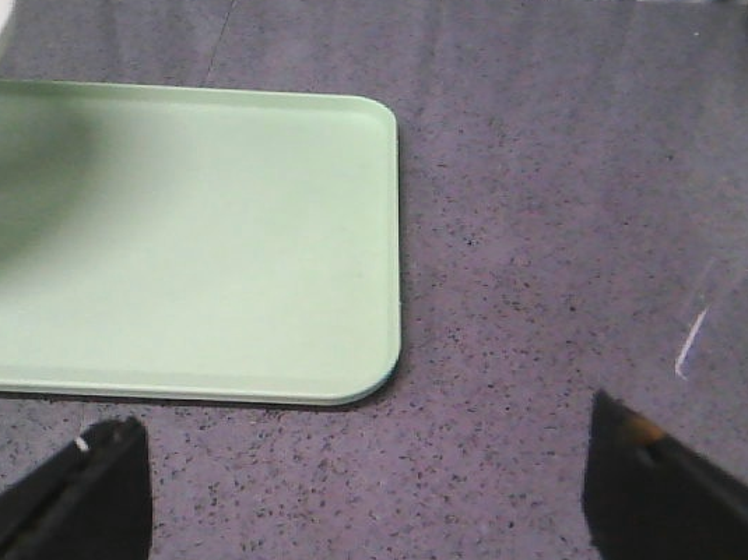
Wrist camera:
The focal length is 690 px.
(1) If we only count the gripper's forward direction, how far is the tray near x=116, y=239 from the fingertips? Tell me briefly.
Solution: Around 10.8 inches forward.
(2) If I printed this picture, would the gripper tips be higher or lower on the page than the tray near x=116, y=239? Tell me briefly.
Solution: In the picture, the gripper tips appear lower than the tray near x=116, y=239.
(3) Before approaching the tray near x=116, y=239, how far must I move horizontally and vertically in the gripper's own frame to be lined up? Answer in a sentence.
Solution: Go 5.4 inches left and 1.8 inches down.
